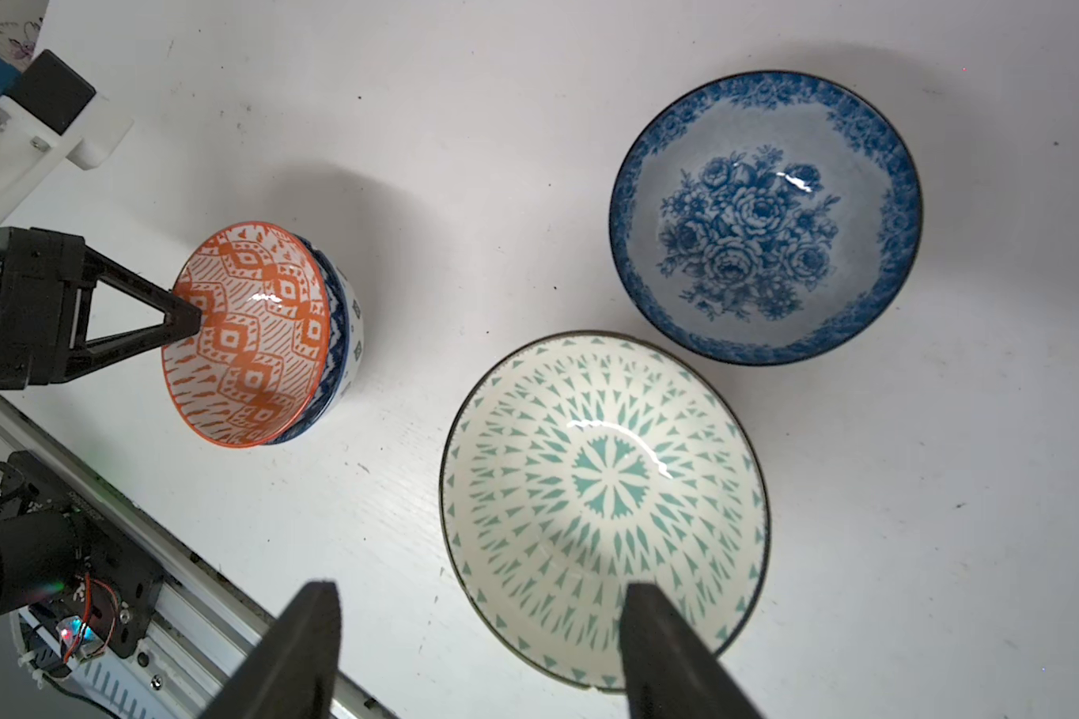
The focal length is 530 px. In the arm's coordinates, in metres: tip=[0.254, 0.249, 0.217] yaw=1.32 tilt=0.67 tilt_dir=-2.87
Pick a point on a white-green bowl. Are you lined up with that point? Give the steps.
White-green bowl: at (603, 484)
Spot straight below the gripper: (596, 467)
Gap right in the picture ≈ 0.004 m
Gap up in the picture ≈ -0.006 m
Picture right, in the arm's axes = (cos(yaw), sin(yaw)) = (cos(1.32), sin(1.32)) = (0.248, 0.969)
Picture up, in the arm's axes = (-sin(yaw), cos(yaw)) = (-0.969, 0.248)
Move = gap right × picture right + gap up × picture up = 0.004 × (0.248, 0.969) + (-0.006) × (-0.969, 0.248) = (0.007, 0.002) m
New position = tip + move = (0.254, 0.249) + (0.007, 0.002) = (0.261, 0.251) m
Length of the move = √(0.007² + 0.002²) = 0.007 m
Lined up (within 0.02 m)? 0.007 < 0.02, so yes
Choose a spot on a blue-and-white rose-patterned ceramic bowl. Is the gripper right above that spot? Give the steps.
Blue-and-white rose-patterned ceramic bowl: at (767, 201)
Spot straight below the gripper: (596, 467)
Gap right in the picture ≈ 0.078 m
Gap up in the picture ≈ 0.118 m
Picture right, in the arm's axes = (cos(yaw), sin(yaw)) = (cos(1.32), sin(1.32)) = (0.248, 0.969)
Picture up, in the arm's axes = (-sin(yaw), cos(yaw)) = (-0.969, 0.248)
Move = gap right × picture right + gap up × picture up = 0.078 × (0.248, 0.969) + 0.118 × (-0.969, 0.248) = (-0.095, 0.105) m
New position = tip + move = (0.254, 0.249) + (-0.095, 0.105) = (0.159, 0.354) m
Length of the move = √((-0.095)² + 0.105²) = 0.142 m
Lined up (within 0.02 m)? 0.142 ≥ 0.02, so no
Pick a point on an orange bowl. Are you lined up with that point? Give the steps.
Orange bowl: at (240, 372)
Spot straight below the gripper: (596, 467)
Gap right in the picture ≈ -0.222 m
Gap up in the picture ≈ 0.035 m
Picture right, in the arm's axes = (cos(yaw), sin(yaw)) = (cos(1.32), sin(1.32)) = (0.248, 0.969)
Picture up, in the arm's axes = (-sin(yaw), cos(yaw)) = (-0.969, 0.248)
Move = gap right × picture right + gap up × picture up = -0.222 × (0.248, 0.969) + 0.035 × (-0.969, 0.248) = (-0.089, -0.206) m
New position = tip + move = (0.254, 0.249) + (-0.089, -0.206) = (0.165, 0.043) m
Length of the move = √((-0.089)² + (-0.206)²) = 0.224 m
Lined up (within 0.02 m)? 0.224 ≥ 0.02, so no
